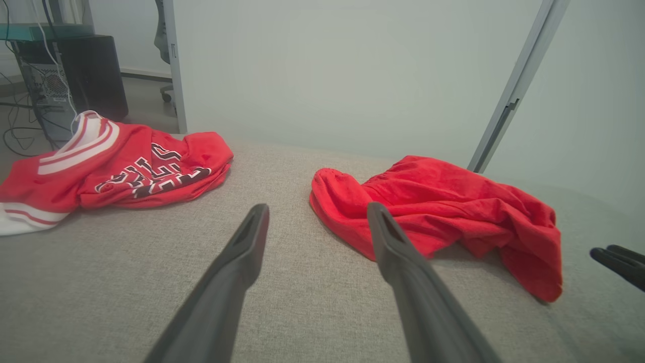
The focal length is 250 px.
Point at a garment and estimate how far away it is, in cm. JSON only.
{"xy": [449, 205], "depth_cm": 24.9}
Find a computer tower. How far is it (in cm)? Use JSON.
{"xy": [83, 54], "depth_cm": 101.7}
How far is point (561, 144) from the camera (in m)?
0.776
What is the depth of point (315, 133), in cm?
78.6
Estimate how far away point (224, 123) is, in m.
0.779
